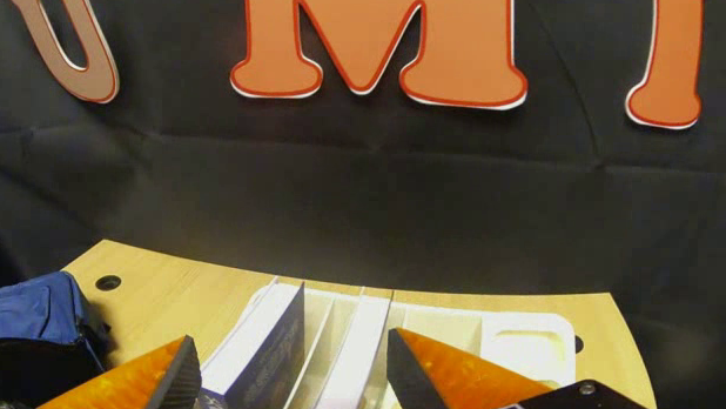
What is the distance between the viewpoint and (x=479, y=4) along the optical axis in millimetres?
352

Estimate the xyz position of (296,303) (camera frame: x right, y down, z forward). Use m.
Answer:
(-0.060, 0.109, 0.345)

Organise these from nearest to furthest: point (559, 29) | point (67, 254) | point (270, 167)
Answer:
point (559, 29) < point (270, 167) < point (67, 254)

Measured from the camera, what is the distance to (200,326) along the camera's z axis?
551mm

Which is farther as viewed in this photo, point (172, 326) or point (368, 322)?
point (172, 326)

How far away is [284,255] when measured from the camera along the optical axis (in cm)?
66.4

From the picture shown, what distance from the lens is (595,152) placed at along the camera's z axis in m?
0.45

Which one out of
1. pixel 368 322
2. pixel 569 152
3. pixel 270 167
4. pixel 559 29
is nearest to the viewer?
pixel 368 322

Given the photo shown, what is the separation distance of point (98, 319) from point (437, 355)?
572 mm

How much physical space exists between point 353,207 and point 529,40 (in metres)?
0.36

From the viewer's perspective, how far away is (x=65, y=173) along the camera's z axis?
1.926 feet

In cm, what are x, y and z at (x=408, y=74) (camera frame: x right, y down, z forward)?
(5.9, -17.0, 41.8)

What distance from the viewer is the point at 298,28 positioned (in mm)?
399

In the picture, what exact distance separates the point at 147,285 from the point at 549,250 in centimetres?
73.0

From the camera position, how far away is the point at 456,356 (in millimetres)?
126

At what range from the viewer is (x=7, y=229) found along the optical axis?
0.61m

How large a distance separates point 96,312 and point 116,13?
0.58 m

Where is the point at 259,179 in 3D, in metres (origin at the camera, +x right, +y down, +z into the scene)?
(-0.157, -0.043, 0.554)

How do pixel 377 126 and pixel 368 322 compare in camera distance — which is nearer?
pixel 368 322

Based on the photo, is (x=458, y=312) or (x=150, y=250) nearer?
(x=458, y=312)

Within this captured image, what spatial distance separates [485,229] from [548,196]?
0.11 meters

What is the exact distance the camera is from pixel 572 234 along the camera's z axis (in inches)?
21.38

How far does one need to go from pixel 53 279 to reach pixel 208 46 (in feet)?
1.55
